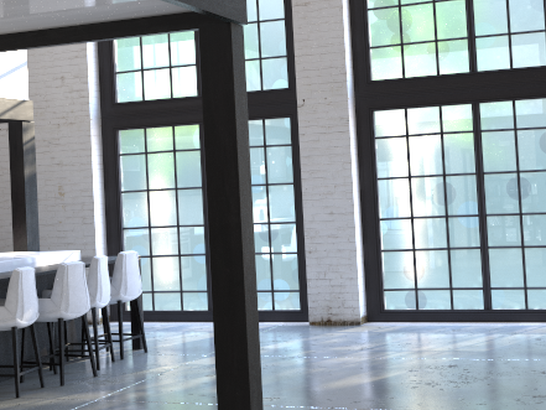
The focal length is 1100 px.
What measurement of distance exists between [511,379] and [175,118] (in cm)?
555

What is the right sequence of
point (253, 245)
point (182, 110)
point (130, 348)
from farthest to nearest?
point (182, 110) → point (130, 348) → point (253, 245)

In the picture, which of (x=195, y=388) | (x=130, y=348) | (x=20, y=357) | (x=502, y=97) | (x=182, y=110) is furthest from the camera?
(x=182, y=110)

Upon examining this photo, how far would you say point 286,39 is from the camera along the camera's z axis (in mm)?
11825

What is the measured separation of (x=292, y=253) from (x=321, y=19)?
253 centimetres

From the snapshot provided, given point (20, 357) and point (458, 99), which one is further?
point (458, 99)

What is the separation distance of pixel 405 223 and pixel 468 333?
60.9 inches

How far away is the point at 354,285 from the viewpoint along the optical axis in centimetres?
1141

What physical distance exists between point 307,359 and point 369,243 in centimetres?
258

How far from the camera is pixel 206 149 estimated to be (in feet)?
16.1

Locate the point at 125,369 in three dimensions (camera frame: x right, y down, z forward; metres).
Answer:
(-1.23, 1.37, 9.15)

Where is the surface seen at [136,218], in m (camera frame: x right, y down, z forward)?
(-1.57, 0.16, 12.56)

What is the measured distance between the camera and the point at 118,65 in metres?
12.6

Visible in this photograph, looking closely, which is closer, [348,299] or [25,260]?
[25,260]

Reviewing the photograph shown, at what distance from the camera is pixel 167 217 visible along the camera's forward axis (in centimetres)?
1243

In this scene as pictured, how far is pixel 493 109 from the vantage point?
1120 centimetres

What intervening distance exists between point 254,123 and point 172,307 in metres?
2.29

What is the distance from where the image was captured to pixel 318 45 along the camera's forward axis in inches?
451

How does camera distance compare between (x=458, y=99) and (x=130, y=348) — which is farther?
(x=458, y=99)

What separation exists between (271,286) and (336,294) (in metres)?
0.86

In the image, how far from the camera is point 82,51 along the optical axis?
40.6 ft

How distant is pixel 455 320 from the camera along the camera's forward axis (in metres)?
11.3

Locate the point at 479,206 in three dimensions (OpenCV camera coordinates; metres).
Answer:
(2.07, 0.01, 11.25)
